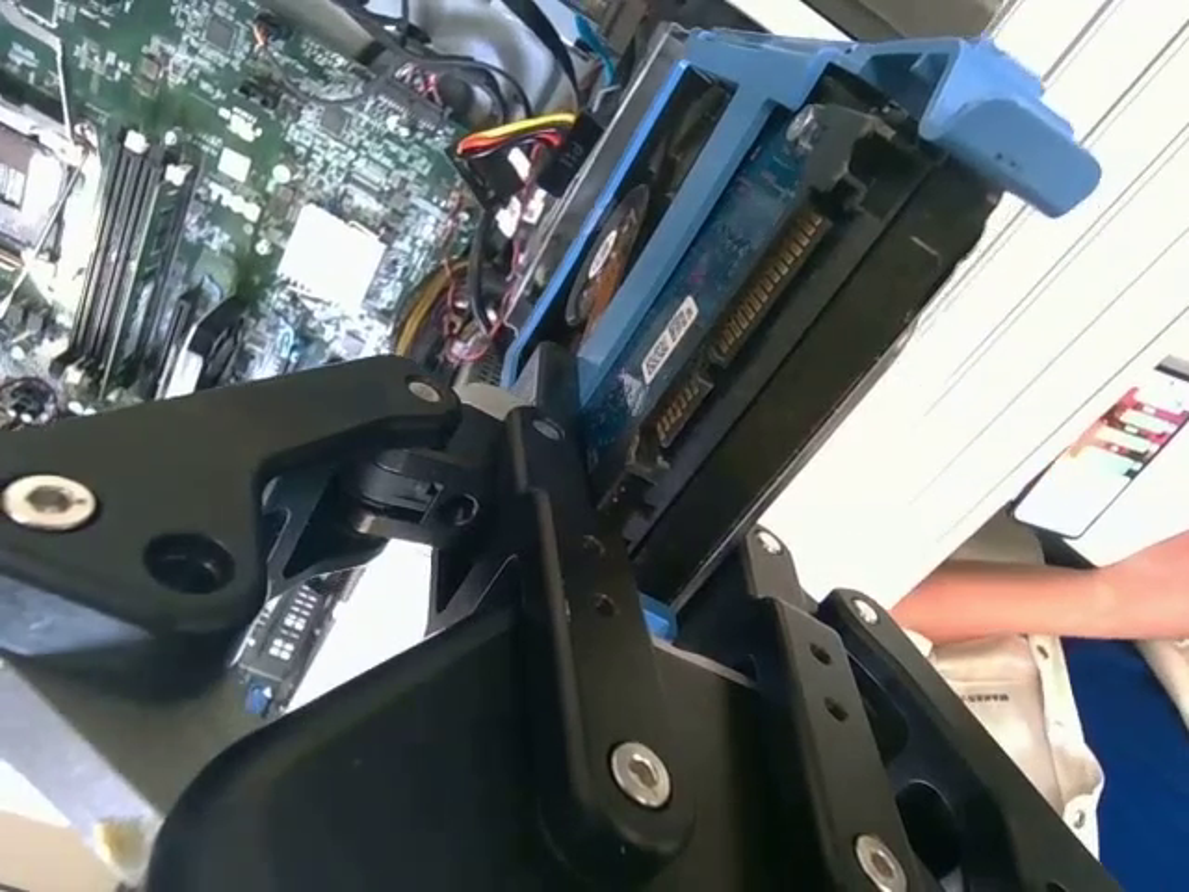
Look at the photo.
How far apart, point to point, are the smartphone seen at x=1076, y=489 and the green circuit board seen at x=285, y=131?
Approximately 64.0 centimetres.
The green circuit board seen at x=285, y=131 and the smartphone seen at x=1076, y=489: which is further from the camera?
The smartphone.
